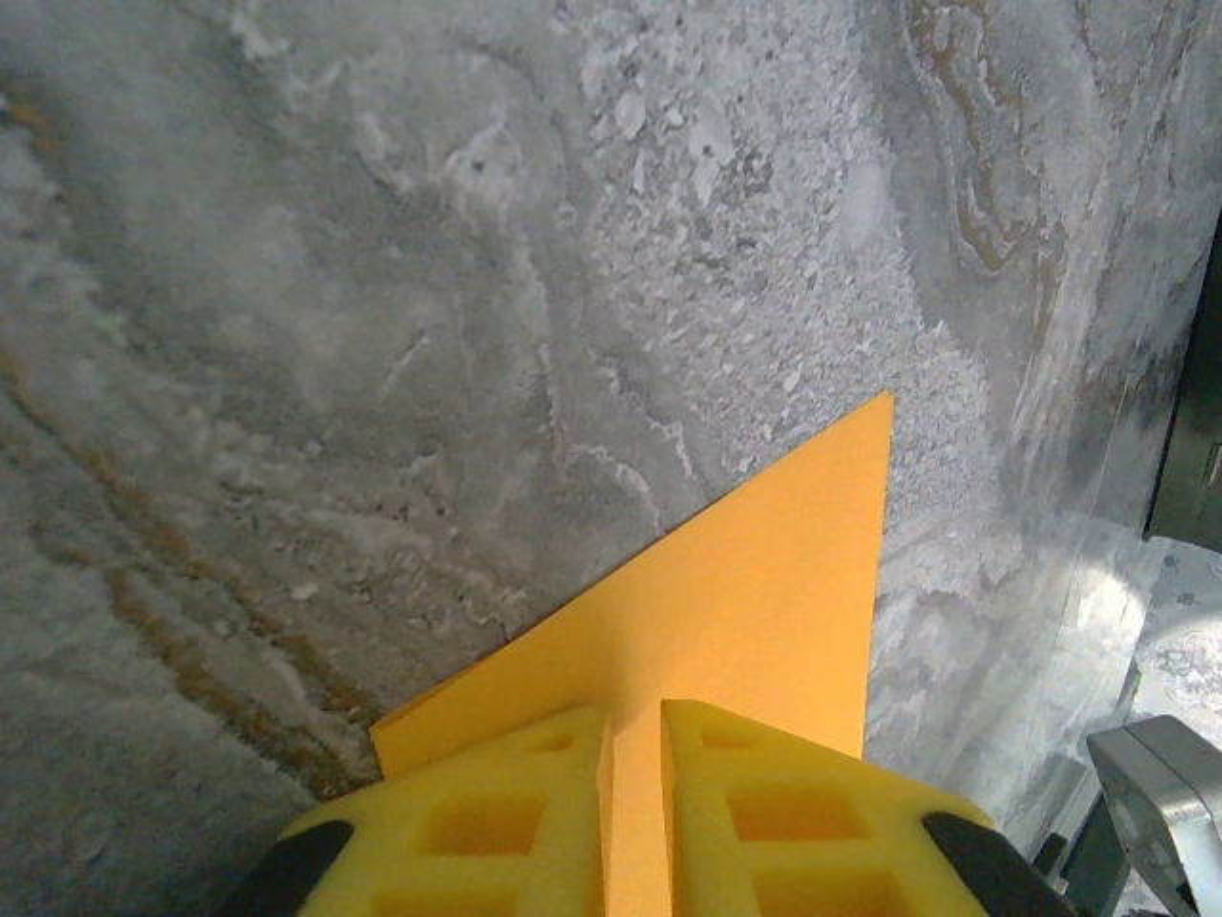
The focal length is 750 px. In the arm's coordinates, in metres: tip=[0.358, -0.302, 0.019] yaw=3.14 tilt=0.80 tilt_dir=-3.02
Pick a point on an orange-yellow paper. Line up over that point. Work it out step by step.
Orange-yellow paper: pixel (745, 612)
Spot straight below the gripper: (611, 728)
Gap right in the image: about 0.028 m
Gap up in the image: about 0.004 m
Image right, in the arm's axes = (cos(yaw), sin(yaw)) = (cos(3.14), sin(3.14)) = (-1.000, 0.002)
Image up, in the arm's axes = (-sin(yaw), cos(yaw)) = (-0.002, -1.000)
Move = gap right * image right + gap up * image up = 0.028 * (-1.000, 0.002) + 0.004 * (-0.002, -1.000) = (-0.028, -0.004) m
New position = tip + move = (0.358, -0.302) + (-0.028, -0.004) = (0.330, -0.306) m
Length of the move = sqrt((-0.028)^2 + (-0.004)^2) = 0.028 m
Already lined up (within 0.02 m)? 0.028 >= 0.02, so no
